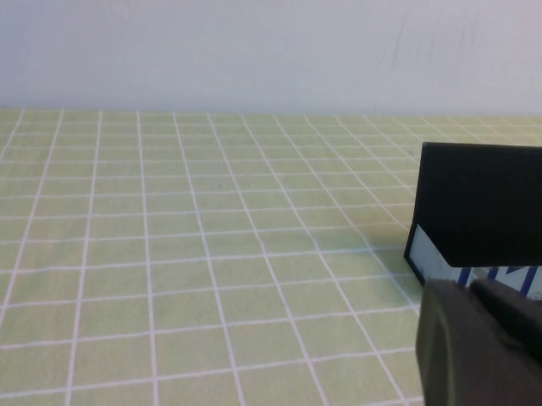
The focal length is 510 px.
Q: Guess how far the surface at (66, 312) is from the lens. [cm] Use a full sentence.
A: The surface at (66, 312) sits 35.1 cm from the camera.
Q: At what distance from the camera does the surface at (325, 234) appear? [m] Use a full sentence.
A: In camera coordinates, the surface at (325, 234) has a depth of 0.477 m.
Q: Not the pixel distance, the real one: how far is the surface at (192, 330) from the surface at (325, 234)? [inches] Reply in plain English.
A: Straight-line distance, the surface at (192, 330) to the surface at (325, 234): 6.9 in.
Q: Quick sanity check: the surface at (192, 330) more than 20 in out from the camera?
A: Nope.
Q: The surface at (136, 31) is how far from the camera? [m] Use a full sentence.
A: Seen from the camera, the surface at (136, 31) lies at a depth of 0.663 m.
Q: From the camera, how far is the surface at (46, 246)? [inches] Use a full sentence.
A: Along the camera's viewing axis, the surface at (46, 246) is 16.3 in out.
